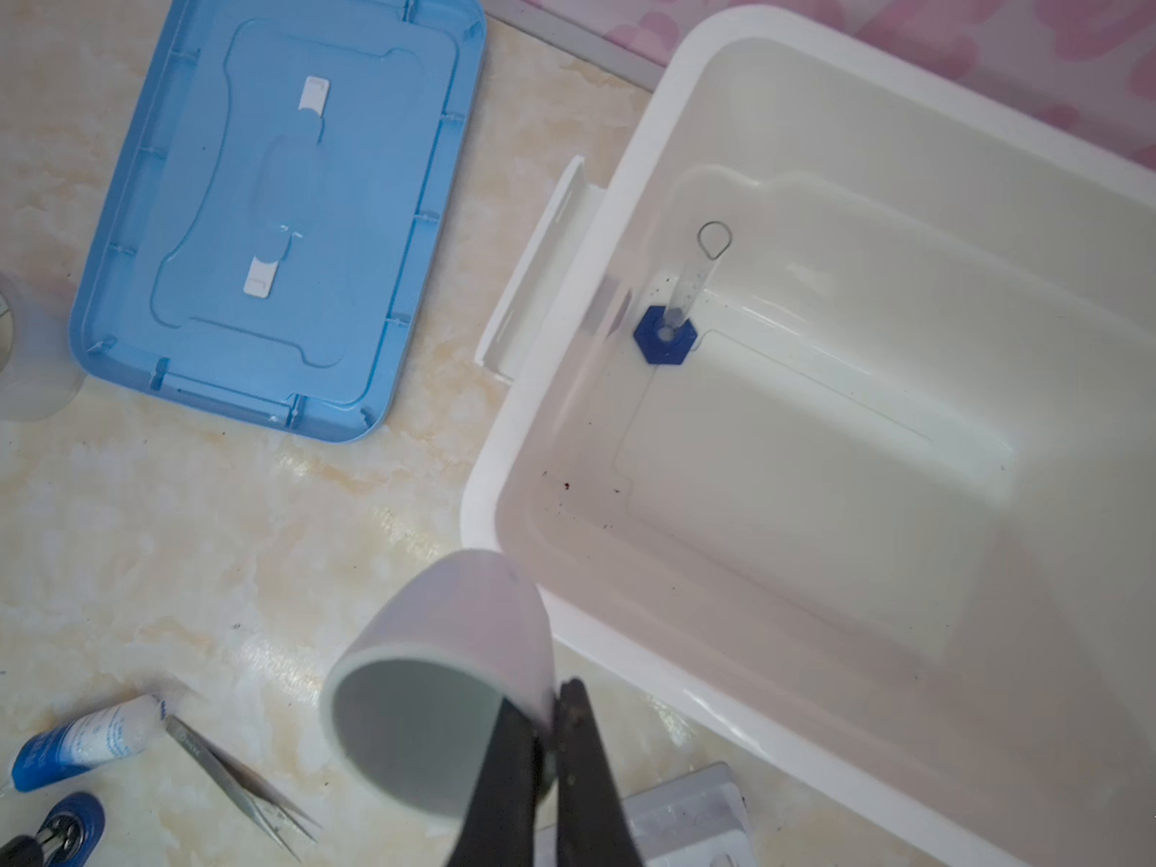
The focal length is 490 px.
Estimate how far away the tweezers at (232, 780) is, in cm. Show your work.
Real size: about 10.7 cm
Opposite edges: (164, 725), (286, 824)
Size in the image = sqrt((286 - 164)^2 + (824 - 725)^2) = 157 px
Depth = focal length * real size / size in the image = 490 * 10.7 / 157 = 33.4 cm
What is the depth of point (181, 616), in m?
0.347
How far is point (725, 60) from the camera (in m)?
0.192
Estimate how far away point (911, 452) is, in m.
0.335
